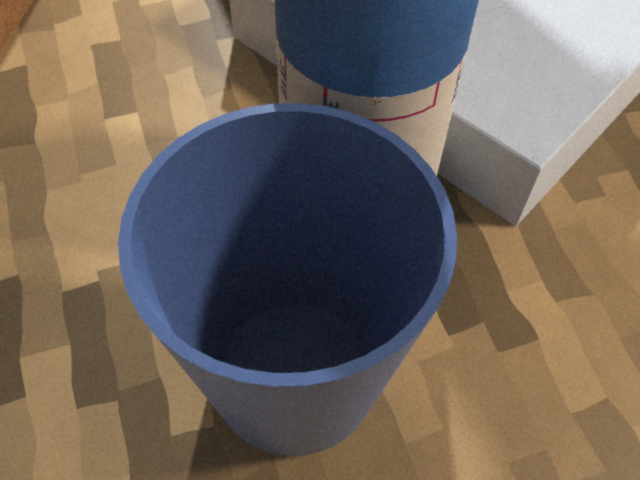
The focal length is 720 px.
Tell which is farther away: the spot at pixel column 29, row 478 or the spot at pixel column 407, row 217.
[a] the spot at pixel column 29, row 478
[b] the spot at pixel column 407, row 217
a

What is the direct line distance between the spot at pixel column 29, row 478 and the cup at column 288, row 265?
[a] 11.0 centimeters
[b] 5.3 centimeters
a

I need to know which of the spot at pixel column 383, row 144 and the cup at column 288, row 265 is farther from the camera.
[a] the cup at column 288, row 265
[b] the spot at pixel column 383, row 144
a

Let me know how far beyond the spot at pixel column 328, row 206 the spot at pixel column 599, row 92 sits along the viewing direction.
[a] 5.7 centimeters
[b] 3.2 centimeters
a

